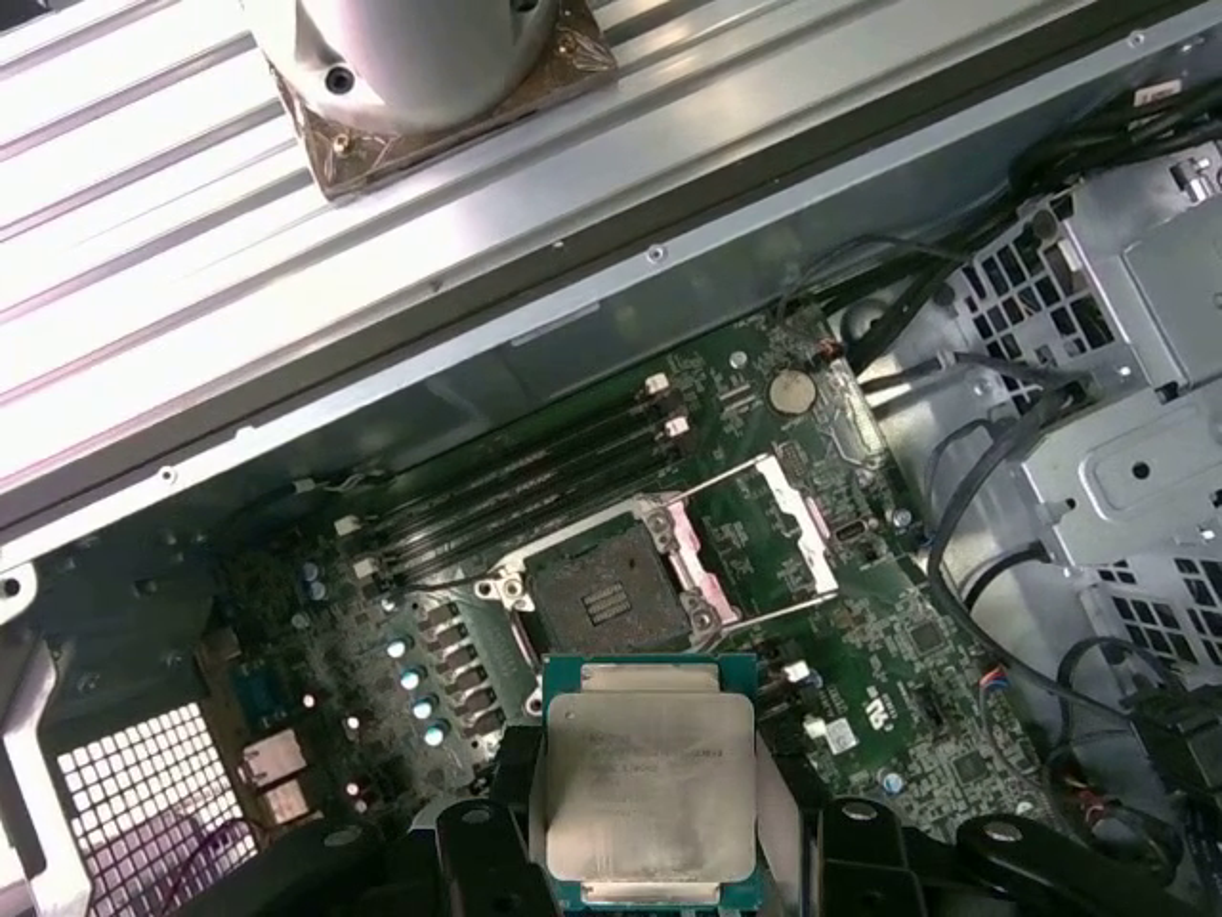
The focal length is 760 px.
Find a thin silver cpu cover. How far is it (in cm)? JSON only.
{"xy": [652, 782], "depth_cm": 15.4}
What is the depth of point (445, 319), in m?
0.194
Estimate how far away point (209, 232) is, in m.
0.382
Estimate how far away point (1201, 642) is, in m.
0.290
